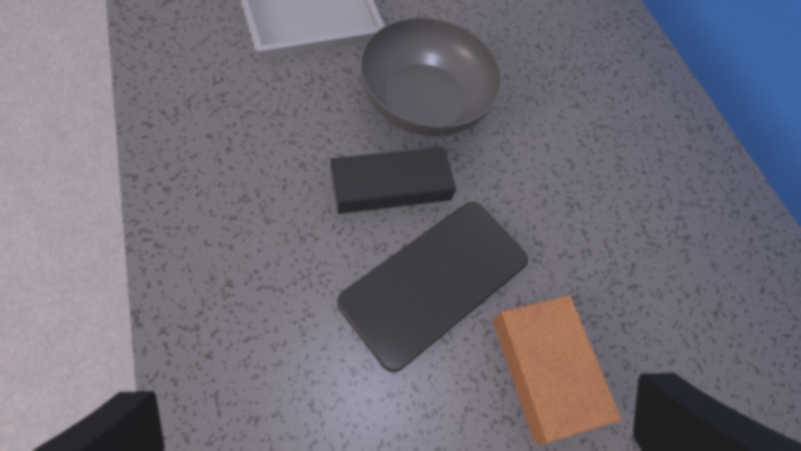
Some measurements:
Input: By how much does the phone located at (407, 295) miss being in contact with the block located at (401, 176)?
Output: 1 cm
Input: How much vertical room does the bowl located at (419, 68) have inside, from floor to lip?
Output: 4 cm
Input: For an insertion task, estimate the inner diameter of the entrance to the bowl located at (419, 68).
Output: 13 cm
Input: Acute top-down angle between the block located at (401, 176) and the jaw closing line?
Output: 10°
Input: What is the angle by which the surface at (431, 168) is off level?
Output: 0°
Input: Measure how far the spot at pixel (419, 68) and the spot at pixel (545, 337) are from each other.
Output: 30 cm
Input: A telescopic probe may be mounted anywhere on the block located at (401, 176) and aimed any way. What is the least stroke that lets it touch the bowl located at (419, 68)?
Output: 1 cm
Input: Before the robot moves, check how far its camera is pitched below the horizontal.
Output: 63°
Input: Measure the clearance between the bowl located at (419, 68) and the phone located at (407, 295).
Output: 7 cm
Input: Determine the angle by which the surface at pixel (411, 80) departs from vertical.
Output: 90°
